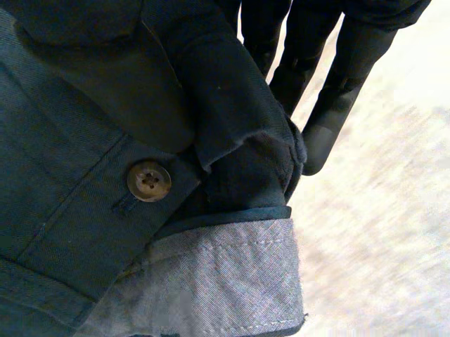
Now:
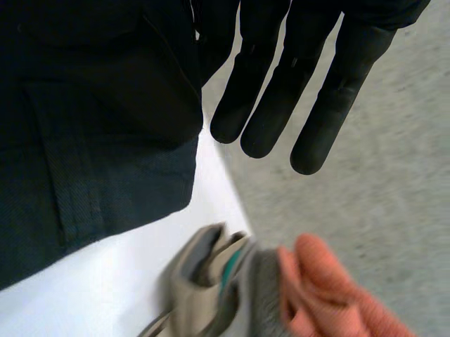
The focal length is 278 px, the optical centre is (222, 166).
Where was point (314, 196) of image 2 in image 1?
[341, 290]
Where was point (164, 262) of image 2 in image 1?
out of view
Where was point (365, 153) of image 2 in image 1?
[369, 243]
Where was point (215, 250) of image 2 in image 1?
out of view
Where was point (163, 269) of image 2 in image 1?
out of view
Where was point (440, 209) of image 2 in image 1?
out of view
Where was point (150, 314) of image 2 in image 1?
out of view
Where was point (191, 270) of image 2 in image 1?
out of view
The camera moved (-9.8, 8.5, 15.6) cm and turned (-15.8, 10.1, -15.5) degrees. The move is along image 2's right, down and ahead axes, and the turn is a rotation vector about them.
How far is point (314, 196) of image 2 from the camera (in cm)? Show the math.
Match in image 1: (341, 290)
Lens distortion: small
Corrected for the turn = (341, 290) rotated by (15.8, -10.1, 15.5) degrees = (257, 220)
Disparity in x = 257 - 314 = -57 px
Pixels from centre = 257 - 222 = 35 px
Depth = (focal length · move right - pixels from centre · move ahead) / disparity = (278 · (-9.8) - 35 · 15.6) / (-57) = (-2724.4 - 546) / (-57) = -3270.4 / (-57) = 57.4 cm
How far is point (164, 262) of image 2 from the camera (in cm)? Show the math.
Match in image 1: out of view, so can't triangulate
Depth ≈ 27.9 cm
